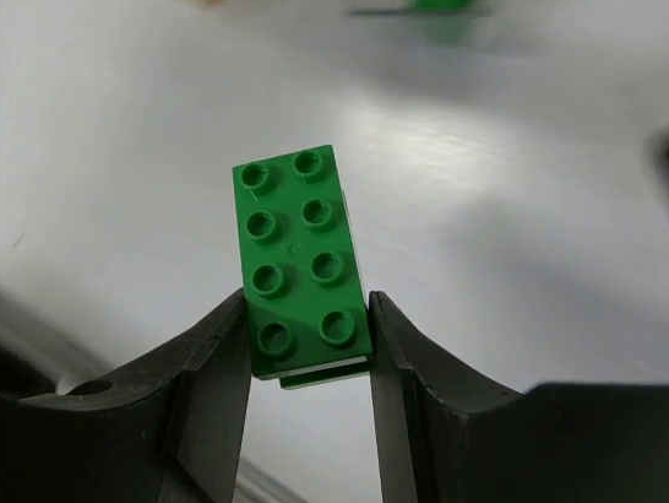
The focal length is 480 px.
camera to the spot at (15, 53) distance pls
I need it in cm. Maybe 47.6 cm.
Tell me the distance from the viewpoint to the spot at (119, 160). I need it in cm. It's 42.5 cm away.
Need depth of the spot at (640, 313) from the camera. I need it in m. Close to 0.264 m.
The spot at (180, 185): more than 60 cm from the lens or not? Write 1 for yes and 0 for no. 0
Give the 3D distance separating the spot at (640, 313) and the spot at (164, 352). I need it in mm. 264 mm or so.
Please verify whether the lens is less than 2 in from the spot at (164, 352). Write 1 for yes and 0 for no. 0
